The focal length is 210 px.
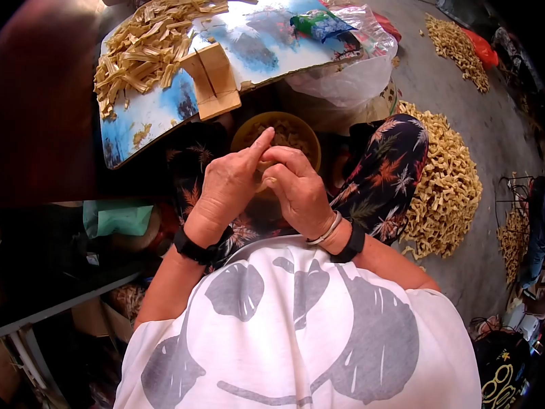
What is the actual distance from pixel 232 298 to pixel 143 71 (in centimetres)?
46.6

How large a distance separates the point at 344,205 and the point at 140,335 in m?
0.423

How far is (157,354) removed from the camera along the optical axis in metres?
0.165

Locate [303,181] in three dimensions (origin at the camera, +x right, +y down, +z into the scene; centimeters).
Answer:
(3.9, -2.8, 26.0)

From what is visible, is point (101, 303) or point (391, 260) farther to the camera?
point (101, 303)

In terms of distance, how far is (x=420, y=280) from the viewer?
9.97 inches

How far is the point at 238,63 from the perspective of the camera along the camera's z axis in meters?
0.323

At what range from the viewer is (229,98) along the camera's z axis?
0.313 meters

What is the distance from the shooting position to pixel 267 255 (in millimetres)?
277

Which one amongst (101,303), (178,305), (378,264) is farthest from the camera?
(101,303)

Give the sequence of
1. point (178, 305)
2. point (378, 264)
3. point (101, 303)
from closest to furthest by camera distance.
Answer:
point (178, 305), point (378, 264), point (101, 303)

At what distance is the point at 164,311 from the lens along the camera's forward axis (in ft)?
0.798

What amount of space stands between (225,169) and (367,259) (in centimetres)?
23.6

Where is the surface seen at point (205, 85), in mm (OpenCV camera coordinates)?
(-114, -214, 317)

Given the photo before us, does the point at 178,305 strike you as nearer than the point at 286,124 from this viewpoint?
Yes

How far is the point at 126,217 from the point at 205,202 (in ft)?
1.705

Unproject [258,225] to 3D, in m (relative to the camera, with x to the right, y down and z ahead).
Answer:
(-0.031, 0.047, 0.465)

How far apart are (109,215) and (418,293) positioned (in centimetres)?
77.9

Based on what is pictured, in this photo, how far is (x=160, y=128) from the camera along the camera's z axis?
1.109ft

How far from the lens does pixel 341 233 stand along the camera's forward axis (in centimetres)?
28.8

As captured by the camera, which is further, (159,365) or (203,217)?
(203,217)

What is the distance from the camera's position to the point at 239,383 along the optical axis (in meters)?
0.112

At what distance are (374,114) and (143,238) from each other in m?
0.961
